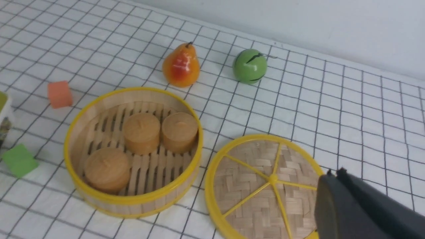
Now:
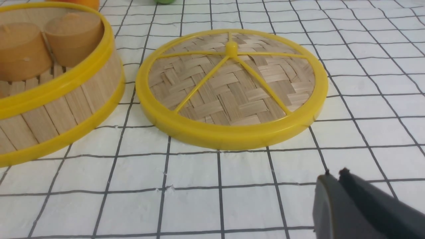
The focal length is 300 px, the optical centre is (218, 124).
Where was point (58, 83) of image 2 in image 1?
[164, 190]
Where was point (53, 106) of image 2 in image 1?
[158, 199]
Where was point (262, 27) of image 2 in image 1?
[307, 137]
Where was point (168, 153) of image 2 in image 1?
out of view
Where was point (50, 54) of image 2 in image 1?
[158, 140]
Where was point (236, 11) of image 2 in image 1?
[294, 111]
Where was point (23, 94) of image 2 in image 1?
[146, 195]
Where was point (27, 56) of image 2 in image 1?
[146, 145]
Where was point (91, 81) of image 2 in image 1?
[181, 185]
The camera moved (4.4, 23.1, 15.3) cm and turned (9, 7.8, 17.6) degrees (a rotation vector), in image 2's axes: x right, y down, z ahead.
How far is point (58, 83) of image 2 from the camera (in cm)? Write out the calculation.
Same point in image 1: (164, 190)
Lens distortion: small
Without the rotation = (164, 190) rotated by (-9, -7.8, -17.6) degrees = (149, 265)
Disparity in y = 265 - 83 = 182 px
Pixels from centre = 265 - 124 = 141 px
Depth = (focal length · move down - pixels from centre · move ahead) / disparity = (300 · 23.1 - 141 · 15.3) / 182 = (6930 - 2157.3) / 182 = 4772.7 / 182 = 26.2 cm
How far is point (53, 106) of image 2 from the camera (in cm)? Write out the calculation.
Same point in image 1: (158, 199)
Lens distortion: small
Without the rotation = (158, 199) rotated by (-9, -7.8, -17.6) degrees = (146, 277)
Disparity in y = 277 - 106 = 171 px
Pixels from centre = 277 - 124 = 153 px
Depth = (focal length · move down - pixels from centre · move ahead) / disparity = (300 · 23.1 - 153 · 15.3) / 171 = (6930 - 2340.9) / 171 = 4589.1 / 171 = 26.8 cm
